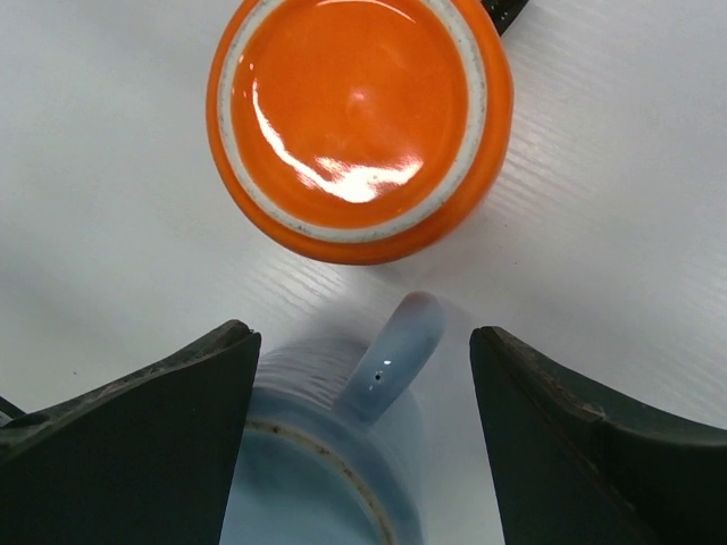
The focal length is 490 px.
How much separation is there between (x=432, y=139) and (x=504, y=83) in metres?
0.022

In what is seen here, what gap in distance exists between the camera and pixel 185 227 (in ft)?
0.742

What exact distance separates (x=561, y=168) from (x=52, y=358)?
25.8 cm

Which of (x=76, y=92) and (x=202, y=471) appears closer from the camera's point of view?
(x=202, y=471)

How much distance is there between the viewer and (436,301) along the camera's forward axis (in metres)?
0.209

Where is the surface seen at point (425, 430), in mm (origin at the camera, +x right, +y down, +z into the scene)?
(28, 70, 218)

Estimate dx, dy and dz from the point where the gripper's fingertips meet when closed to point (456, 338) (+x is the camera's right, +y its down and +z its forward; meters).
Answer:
(0.039, 0.011, 0.060)

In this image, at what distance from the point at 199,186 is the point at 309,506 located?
0.151 meters

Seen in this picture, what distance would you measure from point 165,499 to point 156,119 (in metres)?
0.185

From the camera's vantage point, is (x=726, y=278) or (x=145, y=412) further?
(x=726, y=278)

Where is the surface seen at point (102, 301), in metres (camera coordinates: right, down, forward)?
(-0.127, 0.014, 0.240)

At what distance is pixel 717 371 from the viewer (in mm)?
191

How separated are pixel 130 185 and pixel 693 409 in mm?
263

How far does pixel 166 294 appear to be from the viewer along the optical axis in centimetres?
23.3

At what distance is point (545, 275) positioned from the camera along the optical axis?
19.9 cm

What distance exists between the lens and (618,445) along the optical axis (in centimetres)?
6.3

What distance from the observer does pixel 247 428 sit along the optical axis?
0.416 feet

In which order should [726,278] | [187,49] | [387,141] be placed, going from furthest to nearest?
[187,49] → [726,278] → [387,141]

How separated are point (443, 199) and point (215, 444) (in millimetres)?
78

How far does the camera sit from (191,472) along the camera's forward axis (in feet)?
0.312

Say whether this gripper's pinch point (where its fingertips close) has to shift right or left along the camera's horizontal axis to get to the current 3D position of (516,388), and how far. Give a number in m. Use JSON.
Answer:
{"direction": "right", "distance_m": 0.033}

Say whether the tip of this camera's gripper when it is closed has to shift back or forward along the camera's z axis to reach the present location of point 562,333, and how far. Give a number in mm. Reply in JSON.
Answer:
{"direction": "forward", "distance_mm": 51}

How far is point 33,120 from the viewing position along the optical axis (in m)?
0.233

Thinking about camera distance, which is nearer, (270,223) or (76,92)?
(270,223)

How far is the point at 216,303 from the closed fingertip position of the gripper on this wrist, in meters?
0.105

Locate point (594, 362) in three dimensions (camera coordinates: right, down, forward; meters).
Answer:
(0.095, 0.037, 0.200)

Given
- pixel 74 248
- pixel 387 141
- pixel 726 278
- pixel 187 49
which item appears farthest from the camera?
pixel 74 248
